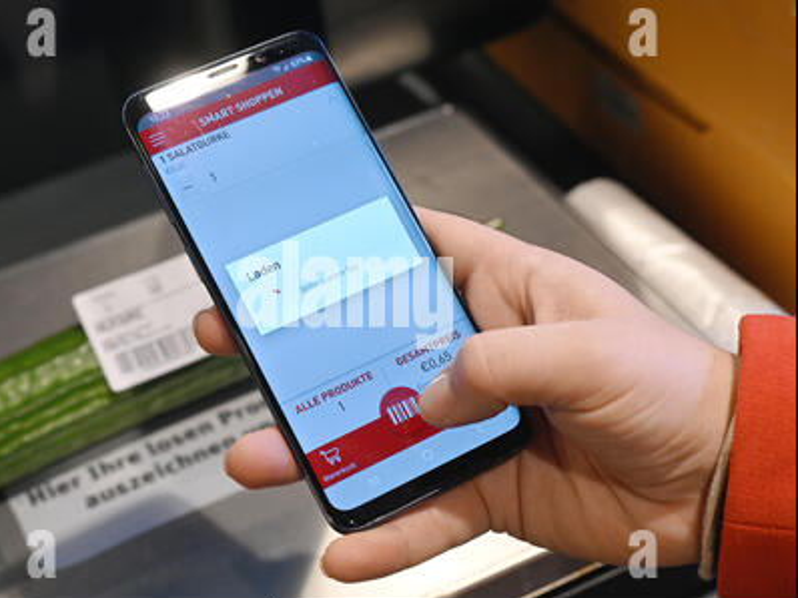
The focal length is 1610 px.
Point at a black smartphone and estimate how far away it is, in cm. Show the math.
Pixel: (315, 273)
Edge pixels: (215, 65), (428, 494)
Apparent span = √((428 - 215)² + (494 - 65)²) = 479 px
Physical span ≈ 14.0 cm
Distance from the camera = focal length · physical span / apparent span = 1610 · 14.0 / 479 = 47.1 cm
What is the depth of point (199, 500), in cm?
53.2
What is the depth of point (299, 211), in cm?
47.2
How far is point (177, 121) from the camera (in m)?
0.47
